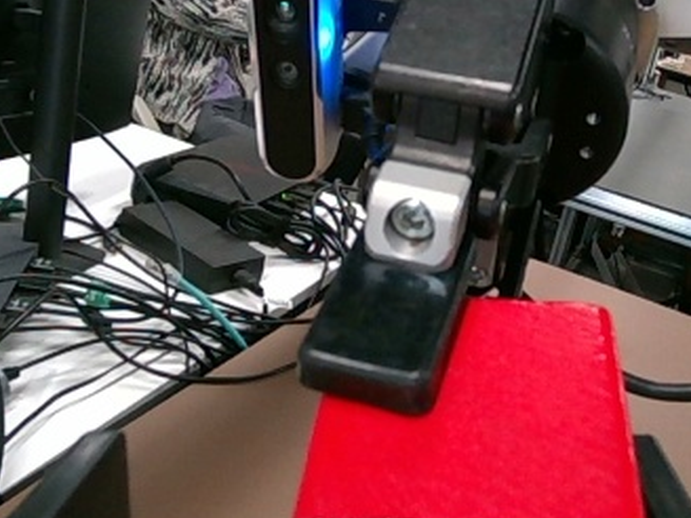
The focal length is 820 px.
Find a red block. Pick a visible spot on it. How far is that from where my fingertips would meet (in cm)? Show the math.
Where the fingertips would meet: at (370, 450), depth ~ 16.4 cm
Red block: at (483, 516), depth ~ 12.9 cm
Ahead = object depth - fingertip depth = 12.9 - 16.4 = -3.5 cm
Right of the fingertips ~ 2.0 cm
Down from the fingertips ~ -0.3 cm
Distance = sqrt(ahead**2 + right**2 + down**2) = sqrt((-3.5)**2 + 2.0**2 + (-0.3)**2) = 4.0 cm
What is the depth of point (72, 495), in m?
0.13
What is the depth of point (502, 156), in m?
0.20
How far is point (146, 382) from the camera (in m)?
0.73
